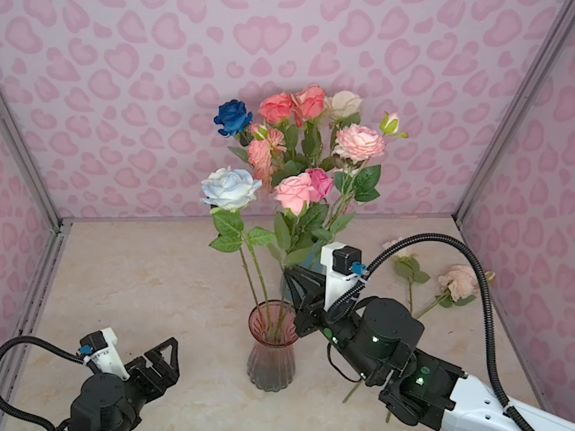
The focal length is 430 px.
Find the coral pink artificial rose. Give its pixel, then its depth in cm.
(275, 108), 81.4 cm
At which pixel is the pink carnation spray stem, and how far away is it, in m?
(262, 151), 0.763 m
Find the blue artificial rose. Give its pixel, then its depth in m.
(234, 118), 0.793 m
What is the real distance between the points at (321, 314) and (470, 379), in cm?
19.7
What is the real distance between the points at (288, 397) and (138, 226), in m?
0.644
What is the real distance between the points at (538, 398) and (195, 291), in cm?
81.6
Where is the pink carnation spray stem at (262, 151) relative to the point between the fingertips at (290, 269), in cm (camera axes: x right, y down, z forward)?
-3.9, -20.9, 8.3
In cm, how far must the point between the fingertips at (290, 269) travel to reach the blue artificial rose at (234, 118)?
31.3
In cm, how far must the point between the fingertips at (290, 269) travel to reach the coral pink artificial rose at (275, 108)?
33.3
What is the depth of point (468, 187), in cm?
118.5
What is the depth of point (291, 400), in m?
0.898
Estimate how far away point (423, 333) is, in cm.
50.9
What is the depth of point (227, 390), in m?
0.910
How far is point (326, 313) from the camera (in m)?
0.599
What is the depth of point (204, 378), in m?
0.929
